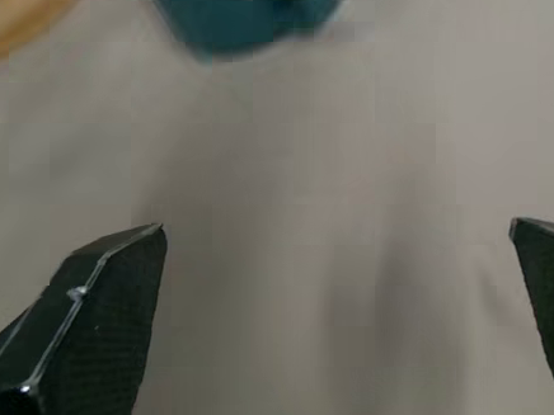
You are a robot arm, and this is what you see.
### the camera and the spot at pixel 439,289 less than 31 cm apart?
yep

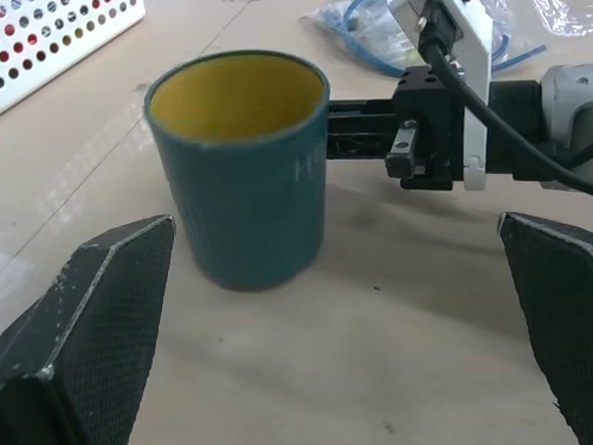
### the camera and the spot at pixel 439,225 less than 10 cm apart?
nope

